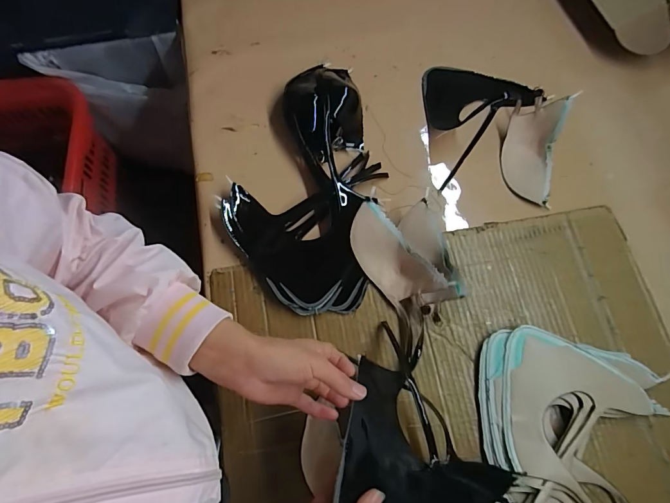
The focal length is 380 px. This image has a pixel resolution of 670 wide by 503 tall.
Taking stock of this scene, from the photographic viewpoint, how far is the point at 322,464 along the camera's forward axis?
42.9 centimetres

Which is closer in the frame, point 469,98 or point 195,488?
point 195,488

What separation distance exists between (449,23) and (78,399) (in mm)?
1098

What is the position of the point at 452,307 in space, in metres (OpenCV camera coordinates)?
(0.162, 0.078, 0.524)

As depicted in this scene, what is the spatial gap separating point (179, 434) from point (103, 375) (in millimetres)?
72

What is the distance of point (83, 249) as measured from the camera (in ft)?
1.070

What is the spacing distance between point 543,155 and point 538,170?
0.083ft

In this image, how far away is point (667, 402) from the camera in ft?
1.583

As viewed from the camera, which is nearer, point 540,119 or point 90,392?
point 90,392

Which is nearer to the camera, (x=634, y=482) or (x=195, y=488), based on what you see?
(x=195, y=488)

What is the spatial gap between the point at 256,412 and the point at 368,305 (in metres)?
0.200

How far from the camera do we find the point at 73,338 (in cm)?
20.7

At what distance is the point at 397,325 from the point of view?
53.1 cm

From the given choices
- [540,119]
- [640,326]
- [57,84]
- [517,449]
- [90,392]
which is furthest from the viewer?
[57,84]

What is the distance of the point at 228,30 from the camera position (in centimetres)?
66.3

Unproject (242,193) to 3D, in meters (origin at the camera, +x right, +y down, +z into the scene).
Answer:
(-0.134, -0.083, 0.551)

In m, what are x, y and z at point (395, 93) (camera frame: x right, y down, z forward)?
(0.103, -0.271, 0.651)

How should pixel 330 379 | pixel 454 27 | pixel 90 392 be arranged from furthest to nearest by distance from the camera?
pixel 454 27
pixel 330 379
pixel 90 392

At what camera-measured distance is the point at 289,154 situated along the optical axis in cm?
59.6

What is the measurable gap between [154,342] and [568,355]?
1.578 feet

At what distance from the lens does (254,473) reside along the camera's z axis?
454 millimetres

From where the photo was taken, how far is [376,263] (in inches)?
20.75

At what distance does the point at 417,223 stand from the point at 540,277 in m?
0.194
